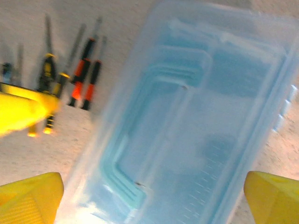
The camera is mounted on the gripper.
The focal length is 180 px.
Prompt: Is the screwdrivers at pixel (83, 70) leftwards compared to the claw?
Response: Yes.

Prompt: How far must you still advance to be level with the screwdrivers at pixel (83, 70)?
Response: About 27.3 cm.

